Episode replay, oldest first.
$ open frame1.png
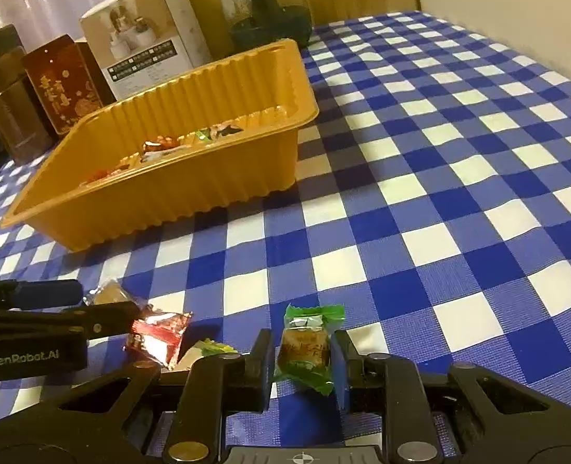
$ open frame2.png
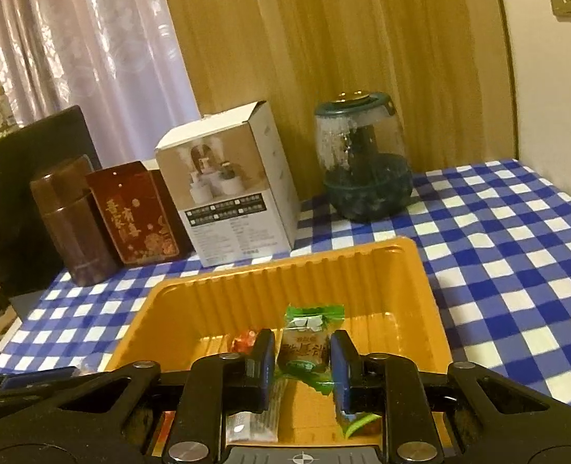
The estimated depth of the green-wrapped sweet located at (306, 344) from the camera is 14.0cm.
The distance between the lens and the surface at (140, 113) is 143.8cm.
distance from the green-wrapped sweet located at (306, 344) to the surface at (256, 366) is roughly 4.3cm
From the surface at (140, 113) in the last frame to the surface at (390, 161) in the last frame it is 125.0cm.
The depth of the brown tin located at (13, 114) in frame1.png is 52.6cm.
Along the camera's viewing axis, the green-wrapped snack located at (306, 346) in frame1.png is 13.9cm out.
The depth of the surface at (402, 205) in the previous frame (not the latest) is 24.5cm.
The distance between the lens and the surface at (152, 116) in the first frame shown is 41.8cm.
